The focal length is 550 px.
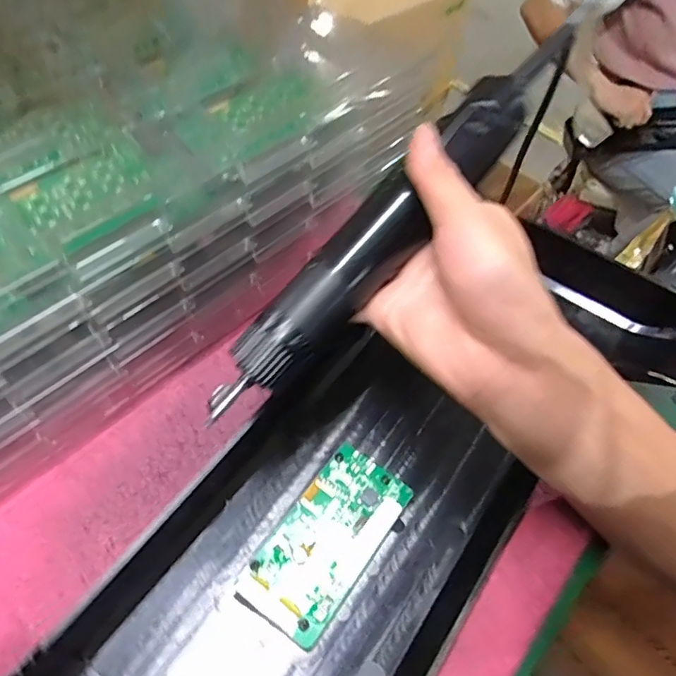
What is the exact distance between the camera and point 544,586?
11.34 inches

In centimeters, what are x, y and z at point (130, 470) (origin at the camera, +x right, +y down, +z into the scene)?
(-11.7, 7.4, 31.0)

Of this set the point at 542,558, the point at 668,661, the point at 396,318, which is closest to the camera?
the point at 396,318

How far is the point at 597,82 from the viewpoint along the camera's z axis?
1183 millimetres

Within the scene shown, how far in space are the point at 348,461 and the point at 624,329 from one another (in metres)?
0.219

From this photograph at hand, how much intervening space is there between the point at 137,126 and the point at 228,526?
0.238 metres

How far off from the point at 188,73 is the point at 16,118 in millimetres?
109

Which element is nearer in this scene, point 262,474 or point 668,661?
point 262,474

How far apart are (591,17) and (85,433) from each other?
50.51 inches

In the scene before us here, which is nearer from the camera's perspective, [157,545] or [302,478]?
[157,545]

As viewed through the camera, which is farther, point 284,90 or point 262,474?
point 284,90

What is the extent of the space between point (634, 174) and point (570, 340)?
46.01 inches

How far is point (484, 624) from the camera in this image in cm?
27.5

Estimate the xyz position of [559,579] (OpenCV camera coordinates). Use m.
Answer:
(0.117, 0.128, 0.291)

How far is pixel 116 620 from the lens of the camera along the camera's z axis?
262 millimetres

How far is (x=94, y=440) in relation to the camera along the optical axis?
1.041 feet

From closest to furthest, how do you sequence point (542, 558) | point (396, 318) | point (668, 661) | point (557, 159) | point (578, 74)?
point (396, 318), point (542, 558), point (668, 661), point (578, 74), point (557, 159)

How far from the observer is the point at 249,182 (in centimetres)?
29.8

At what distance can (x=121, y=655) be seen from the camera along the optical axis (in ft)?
0.841

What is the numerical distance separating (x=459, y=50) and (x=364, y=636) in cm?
160.4

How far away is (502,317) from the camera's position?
0.729 ft

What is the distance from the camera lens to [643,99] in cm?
116.6

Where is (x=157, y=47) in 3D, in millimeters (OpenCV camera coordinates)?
(-127, -204, 387)
